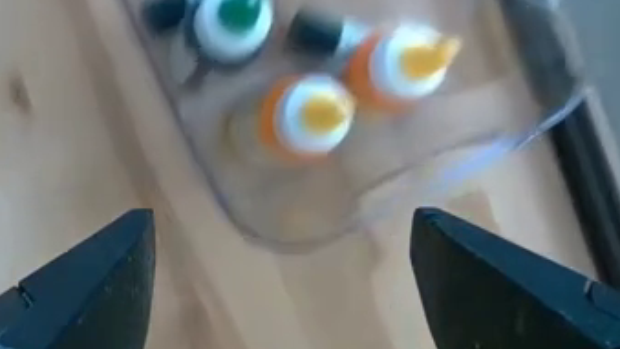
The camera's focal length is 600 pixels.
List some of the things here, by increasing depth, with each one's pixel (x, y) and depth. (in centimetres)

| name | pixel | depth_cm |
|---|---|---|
| bottle with orange cap | [300, 117] | 22.1 |
| bottle with orange cap | [403, 64] | 22.9 |
| small dark-capped tube | [313, 33] | 31.4 |

